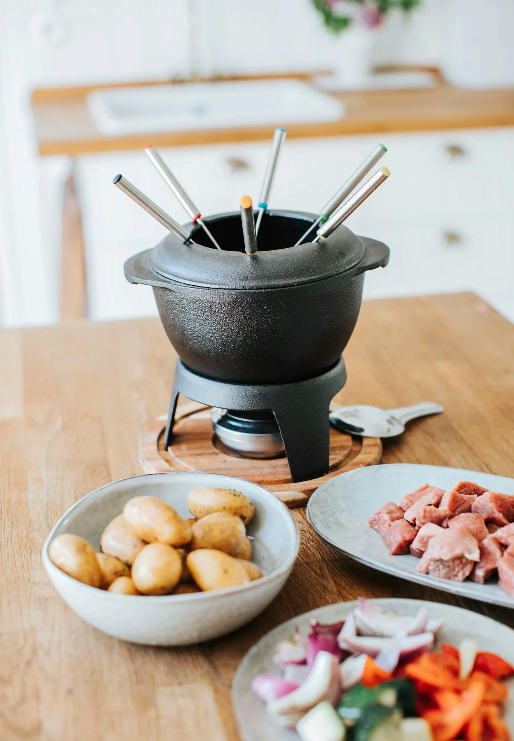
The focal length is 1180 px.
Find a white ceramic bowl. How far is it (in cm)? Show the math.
Location: (176, 607)
Edges: (50, 574), (296, 554)
Size in the image = sqrt((296 - 50)^2 + (574 - 554)^2) = 247 px
True size ≈ 17.6 cm
Depth = focal length * true size / size in the image = 1180 * 17.6 / 247 = 84.1 cm
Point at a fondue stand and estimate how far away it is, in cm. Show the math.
Location: (280, 404)
Edges: (174, 387), (328, 427)
Size in the image = sqrt((328 - 174)^2 + (427 - 387)^2) = 159 px
True size ≈ 14.1 cm
Depth = focal length * true size / size in the image = 1180 * 14.1 / 159 = 104.6 cm
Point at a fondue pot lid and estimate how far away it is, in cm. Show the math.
Location: (261, 264)
Edges: (150, 258), (365, 249)
Size in the image = sqrt((365 - 150)^2 + (258 - 249)^2) = 215 px
True size ≈ 18.2 cm
Depth = focal length * true size / size in the image = 1180 * 18.2 / 215 = 99.9 cm
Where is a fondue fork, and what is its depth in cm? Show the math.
Location: (177, 190)
Edges: (147, 147), (219, 249)
Size in the image = sqrt((219 - 147)^2 + (249 - 147)^2) = 125 px
True size ≈ 11.2 cm
Depth = focal length * true size / size in the image = 1180 * 11.2 / 125 = 105.7 cm
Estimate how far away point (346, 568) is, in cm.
93.9
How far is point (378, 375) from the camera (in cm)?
127.3
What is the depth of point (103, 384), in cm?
125.6
